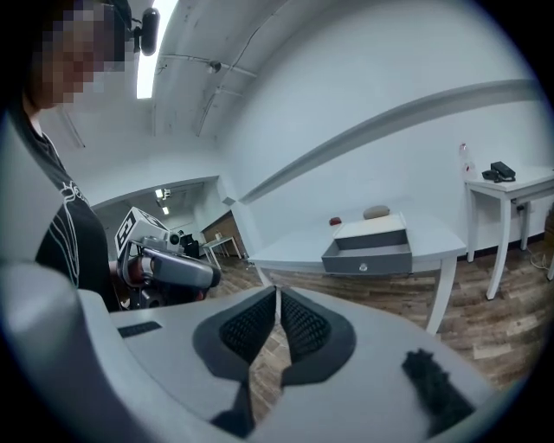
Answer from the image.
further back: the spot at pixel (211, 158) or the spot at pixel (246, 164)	The spot at pixel (211, 158)
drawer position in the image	(366, 257)
